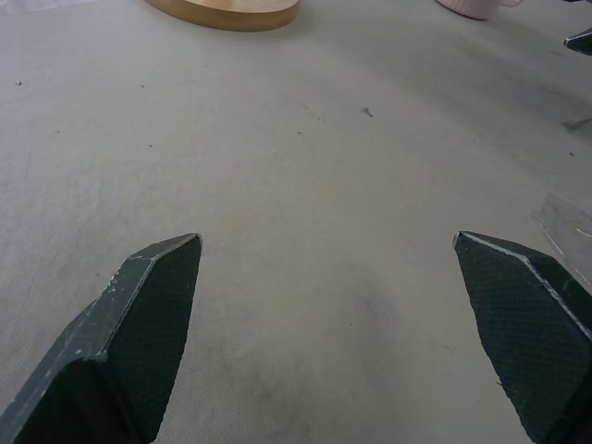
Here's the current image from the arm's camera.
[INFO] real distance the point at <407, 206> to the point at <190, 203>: 9.8 centimetres
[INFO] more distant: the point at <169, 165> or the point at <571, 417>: the point at <169, 165>
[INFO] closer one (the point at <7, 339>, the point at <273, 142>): the point at <7, 339>
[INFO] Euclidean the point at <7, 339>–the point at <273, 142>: 12.6 centimetres
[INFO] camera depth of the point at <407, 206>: 17.1 centimetres
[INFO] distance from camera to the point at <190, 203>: 14.3 centimetres
